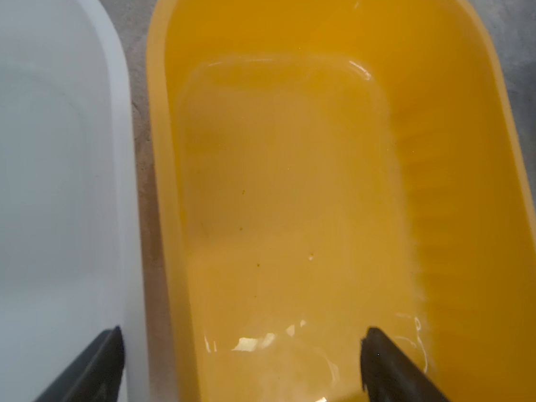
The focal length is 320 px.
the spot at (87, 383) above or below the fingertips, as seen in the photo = below
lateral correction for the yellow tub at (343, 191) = right
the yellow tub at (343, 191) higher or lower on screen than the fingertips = higher
